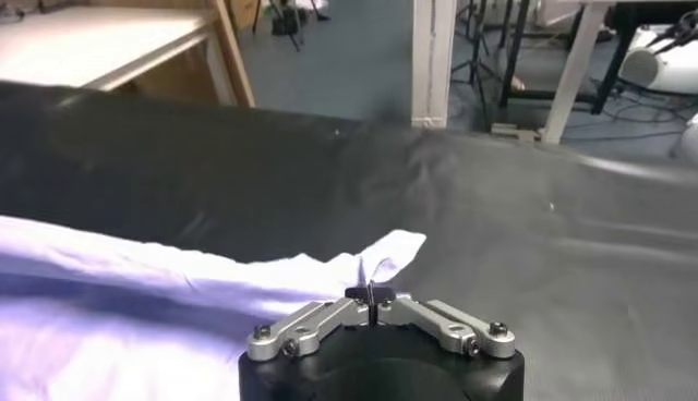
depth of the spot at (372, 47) About 307.3 cm.
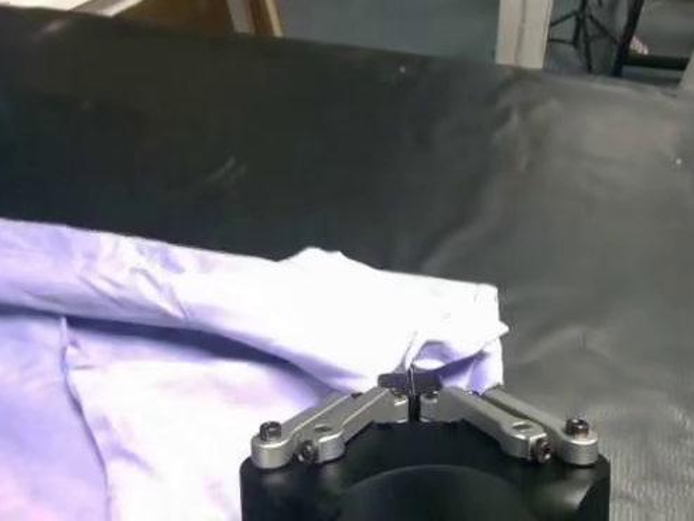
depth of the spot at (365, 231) About 35.1 cm.
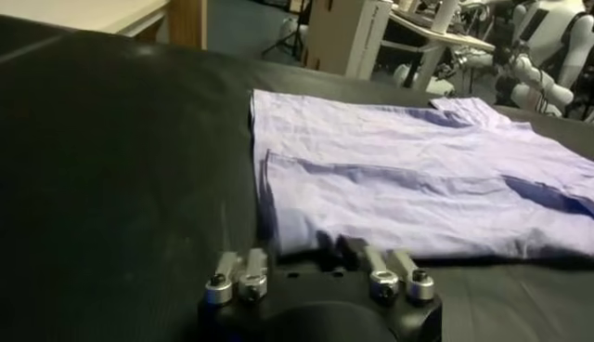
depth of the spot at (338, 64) About 128.9 cm.
